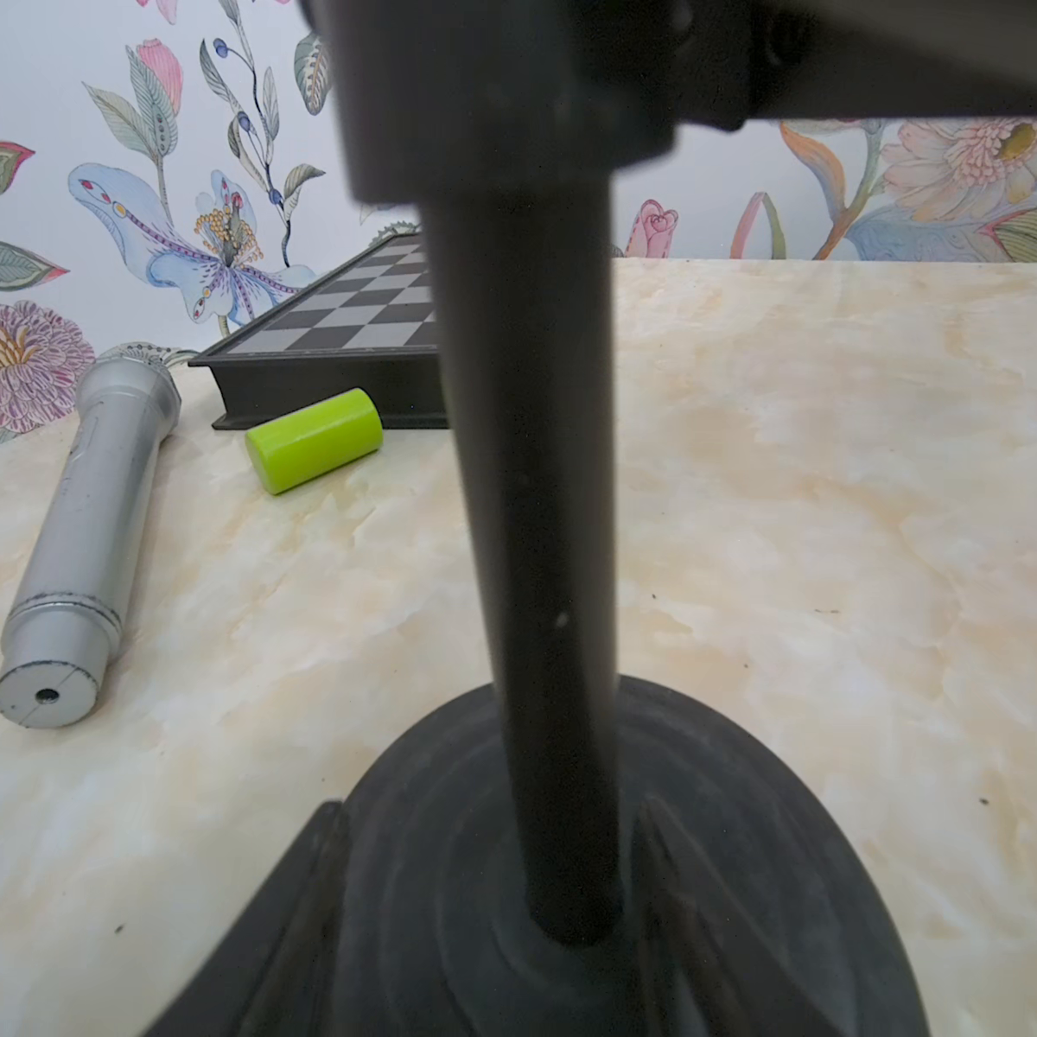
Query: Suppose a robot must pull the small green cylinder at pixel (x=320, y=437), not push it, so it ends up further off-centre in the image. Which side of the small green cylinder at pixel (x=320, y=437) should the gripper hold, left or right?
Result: left
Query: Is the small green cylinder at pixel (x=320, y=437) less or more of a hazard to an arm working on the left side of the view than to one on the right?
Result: more
